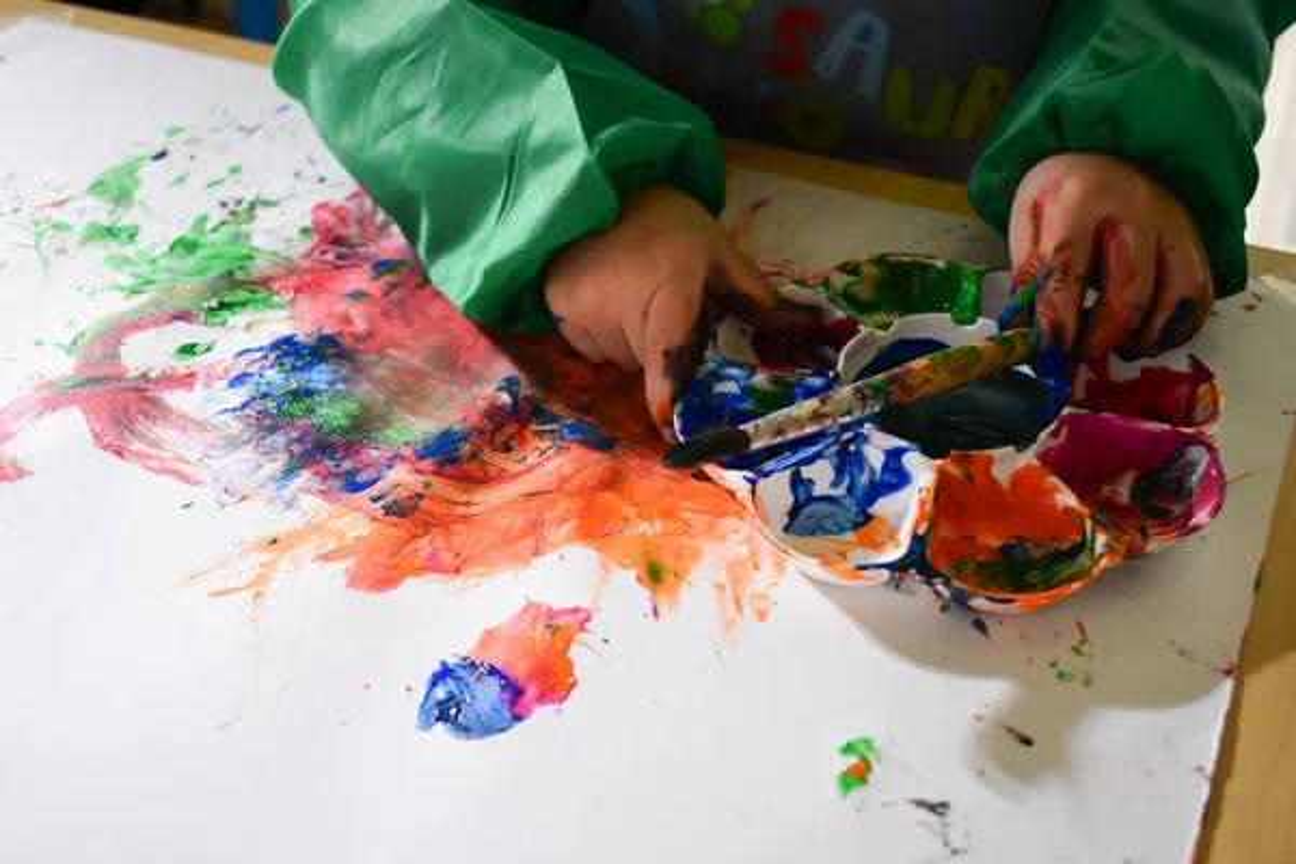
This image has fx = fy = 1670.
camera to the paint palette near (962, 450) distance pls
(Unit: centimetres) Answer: 52 centimetres
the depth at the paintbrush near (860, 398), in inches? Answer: 20 inches
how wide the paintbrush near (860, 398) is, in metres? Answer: 0.01 metres
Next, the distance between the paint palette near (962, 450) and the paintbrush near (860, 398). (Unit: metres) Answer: 0.04 metres
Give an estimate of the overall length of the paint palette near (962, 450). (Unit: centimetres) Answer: 17 centimetres
